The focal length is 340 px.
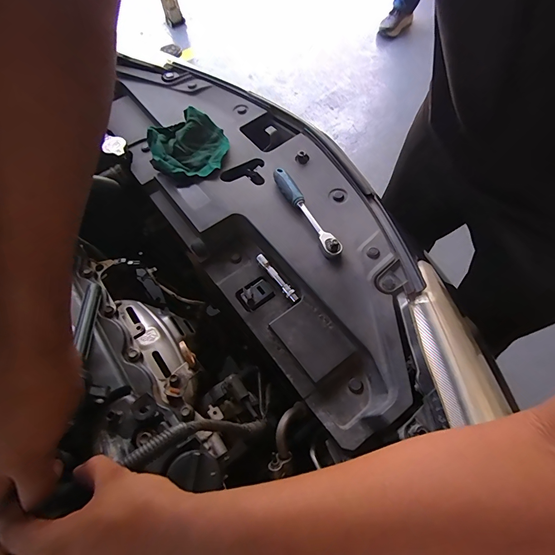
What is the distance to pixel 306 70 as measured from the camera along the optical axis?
6.166 ft

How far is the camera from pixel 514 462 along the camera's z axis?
163 millimetres

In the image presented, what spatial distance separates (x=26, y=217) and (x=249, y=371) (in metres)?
0.425

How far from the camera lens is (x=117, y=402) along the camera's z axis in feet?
1.237

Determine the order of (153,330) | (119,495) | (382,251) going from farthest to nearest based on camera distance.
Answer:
(153,330) > (382,251) > (119,495)

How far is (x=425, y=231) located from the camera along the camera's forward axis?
0.695 meters

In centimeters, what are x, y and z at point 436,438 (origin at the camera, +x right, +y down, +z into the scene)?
(9.3, 9.4, 19.9)

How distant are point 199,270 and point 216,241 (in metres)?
0.206

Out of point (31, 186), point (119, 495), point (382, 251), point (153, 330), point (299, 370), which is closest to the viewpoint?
point (31, 186)

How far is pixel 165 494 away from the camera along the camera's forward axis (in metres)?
0.251

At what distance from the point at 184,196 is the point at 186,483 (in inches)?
16.15

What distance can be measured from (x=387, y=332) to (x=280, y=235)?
0.212 m

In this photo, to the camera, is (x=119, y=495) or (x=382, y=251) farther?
(x=382, y=251)

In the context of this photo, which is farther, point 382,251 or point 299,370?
point 382,251

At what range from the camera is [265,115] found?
665mm

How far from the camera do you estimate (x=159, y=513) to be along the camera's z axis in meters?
0.237

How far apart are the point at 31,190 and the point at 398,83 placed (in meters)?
1.968

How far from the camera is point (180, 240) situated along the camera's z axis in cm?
67.0

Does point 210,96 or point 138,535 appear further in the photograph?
point 210,96

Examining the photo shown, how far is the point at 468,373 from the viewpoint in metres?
0.390

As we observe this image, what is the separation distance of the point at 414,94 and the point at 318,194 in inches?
57.42

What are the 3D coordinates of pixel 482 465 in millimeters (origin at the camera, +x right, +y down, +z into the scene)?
(101, 93, 169)

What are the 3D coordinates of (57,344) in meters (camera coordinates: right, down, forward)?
(-0.154, 0.047, 0.240)
